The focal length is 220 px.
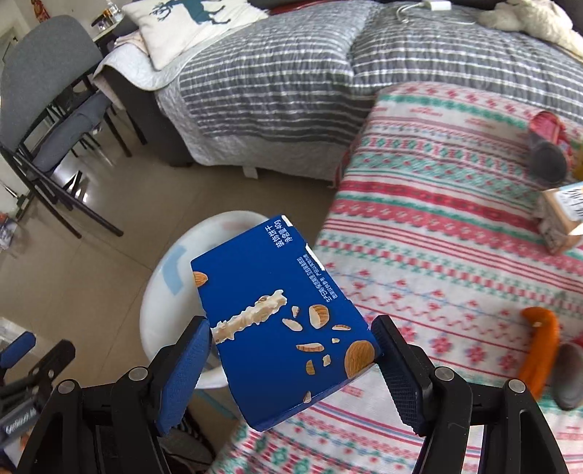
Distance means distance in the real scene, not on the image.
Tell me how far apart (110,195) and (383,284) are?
133.9 centimetres

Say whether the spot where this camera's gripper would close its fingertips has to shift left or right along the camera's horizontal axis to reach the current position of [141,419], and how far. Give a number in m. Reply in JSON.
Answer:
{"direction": "left", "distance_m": 0.040}

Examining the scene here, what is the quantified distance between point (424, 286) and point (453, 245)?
0.134 ft

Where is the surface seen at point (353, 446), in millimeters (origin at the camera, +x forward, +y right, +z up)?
(145, 46, -150)

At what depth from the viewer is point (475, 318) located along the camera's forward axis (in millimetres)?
162

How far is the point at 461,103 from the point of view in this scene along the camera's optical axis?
0.765ft

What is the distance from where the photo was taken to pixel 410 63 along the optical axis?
0.283 meters

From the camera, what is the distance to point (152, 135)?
82.1 centimetres

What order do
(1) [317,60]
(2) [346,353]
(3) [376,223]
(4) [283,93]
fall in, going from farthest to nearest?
(4) [283,93] > (1) [317,60] > (3) [376,223] > (2) [346,353]

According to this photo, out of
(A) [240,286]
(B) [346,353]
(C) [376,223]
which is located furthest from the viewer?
(C) [376,223]

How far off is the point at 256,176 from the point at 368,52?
531 millimetres

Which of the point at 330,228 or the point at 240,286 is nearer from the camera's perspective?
the point at 240,286

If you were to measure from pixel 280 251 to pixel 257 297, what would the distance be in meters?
0.026

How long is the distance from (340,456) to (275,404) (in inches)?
4.82

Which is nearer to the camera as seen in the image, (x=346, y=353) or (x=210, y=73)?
(x=346, y=353)

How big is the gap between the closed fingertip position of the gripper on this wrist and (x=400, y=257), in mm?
113

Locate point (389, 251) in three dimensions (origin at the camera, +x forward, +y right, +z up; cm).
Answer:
(20.2, 8.0, -0.6)

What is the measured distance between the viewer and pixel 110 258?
2.667 feet

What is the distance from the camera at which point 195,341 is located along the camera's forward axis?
0.089 metres

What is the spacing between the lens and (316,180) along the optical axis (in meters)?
0.723

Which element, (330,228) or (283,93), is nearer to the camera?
(330,228)

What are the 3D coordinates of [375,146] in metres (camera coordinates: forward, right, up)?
(0.244, 0.087, 0.101)

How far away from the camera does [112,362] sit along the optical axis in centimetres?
57.8

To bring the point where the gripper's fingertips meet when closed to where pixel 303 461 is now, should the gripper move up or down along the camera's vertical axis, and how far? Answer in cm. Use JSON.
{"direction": "down", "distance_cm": 12.9}

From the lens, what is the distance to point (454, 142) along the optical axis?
0.700 feet

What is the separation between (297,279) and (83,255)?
1207 millimetres

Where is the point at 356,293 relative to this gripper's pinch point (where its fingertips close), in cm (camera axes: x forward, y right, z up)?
(7.0, 5.0, -0.3)
